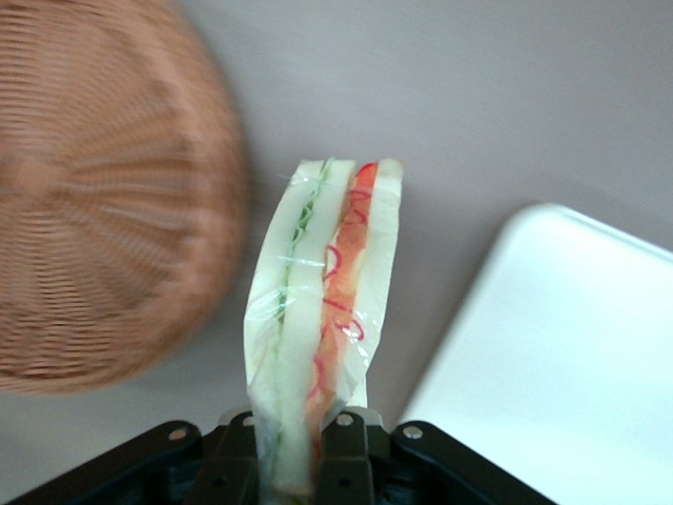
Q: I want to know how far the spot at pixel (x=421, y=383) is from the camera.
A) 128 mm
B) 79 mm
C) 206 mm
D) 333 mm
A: D
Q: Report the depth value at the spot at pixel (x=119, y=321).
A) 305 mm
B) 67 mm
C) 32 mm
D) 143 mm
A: A
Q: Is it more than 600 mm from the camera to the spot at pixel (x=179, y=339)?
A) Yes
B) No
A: B
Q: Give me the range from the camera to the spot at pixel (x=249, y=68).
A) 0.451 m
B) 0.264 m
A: B
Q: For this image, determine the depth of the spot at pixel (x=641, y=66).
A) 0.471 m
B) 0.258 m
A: B
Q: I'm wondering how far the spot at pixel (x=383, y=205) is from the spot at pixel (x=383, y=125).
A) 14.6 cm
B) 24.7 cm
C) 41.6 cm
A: A
